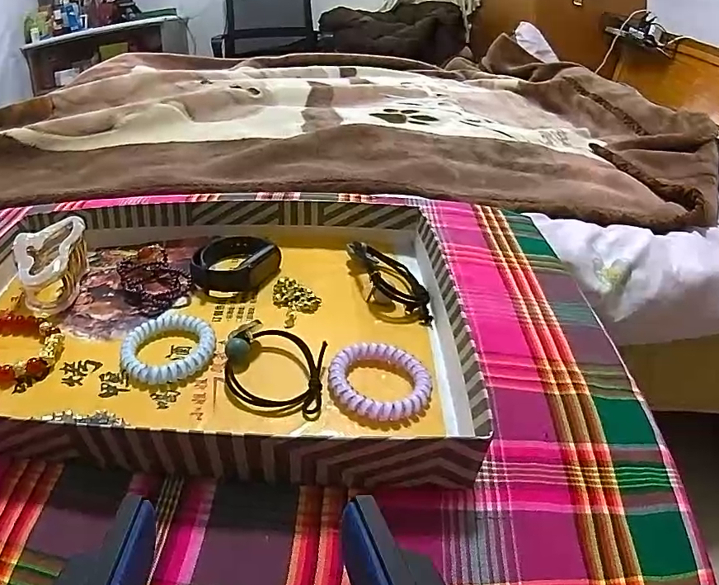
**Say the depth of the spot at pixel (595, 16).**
67.1 inches.

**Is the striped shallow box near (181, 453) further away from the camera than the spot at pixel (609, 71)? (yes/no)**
No.

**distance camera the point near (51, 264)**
11.1 inches.

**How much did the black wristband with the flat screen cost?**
Can't tell from the photo.

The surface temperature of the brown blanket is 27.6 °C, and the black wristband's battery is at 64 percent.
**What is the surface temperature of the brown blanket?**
The brown blanket's surface temperature is 27.6 °C.

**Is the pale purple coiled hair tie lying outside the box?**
No, it's inside.

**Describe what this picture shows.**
A shallow box with striped sides holds bracelets, coiled hair ties and a black wristband on a colorful plaid cloth, with a bed covered by a brown and cream blanket behind it.

